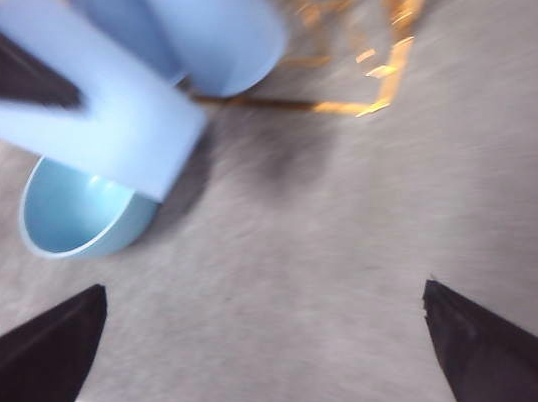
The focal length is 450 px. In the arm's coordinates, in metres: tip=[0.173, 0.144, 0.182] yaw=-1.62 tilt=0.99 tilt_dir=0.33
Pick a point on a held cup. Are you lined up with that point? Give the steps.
Held cup: pixel (87, 111)
Spot straight below the gripper: (413, 376)
Error right in the image ≈ -0.065 m
Error up in the image ≈ 0.073 m
Image right, in the arm's axes = (cos(yaw), sin(yaw)) = (cos(-1.62), sin(-1.62)) = (-0.049, -0.999)
Image up, in the arm's axes = (-sin(yaw), cos(yaw)) = (0.999, -0.049)
Move = error right × image right + error up × image up = -0.065 × (-0.049, -0.999) + 0.073 × (0.999, -0.049) = (0.076, 0.061) m
Target = tip + move = (0.173, 0.144) + (0.076, 0.061) = (0.249, 0.205) m
Length of the move = √(0.076² + 0.061²) = 0.097 m
Lined up (within 0.02 m)? 0.097 ≥ 0.02, so no
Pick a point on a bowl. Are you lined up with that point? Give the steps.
Bowl: pixel (76, 222)
Spot straight below the gripper: (413, 376)
Error right in the image ≈ -0.253 m
Error up in the image ≈ 0.130 m
Image right, in the arm's axes = (cos(yaw), sin(yaw)) = (cos(-1.62), sin(-1.62)) = (-0.049, -0.999)
Image up, in the arm's axes = (-sin(yaw), cos(yaw)) = (0.999, -0.049)
Move = error right × image right + error up × image up = -0.253 × (-0.049, -0.999) + 0.130 × (0.999, -0.049) = (0.142, 0.246) m
Target = tip + move = (0.173, 0.144) + (0.142, 0.246) = (0.315, 0.390) m
Length of the move = √(0.142² + 0.246²) = 0.284 m
Lined up (within 0.02 m)? 0.284 ≥ 0.02, so no
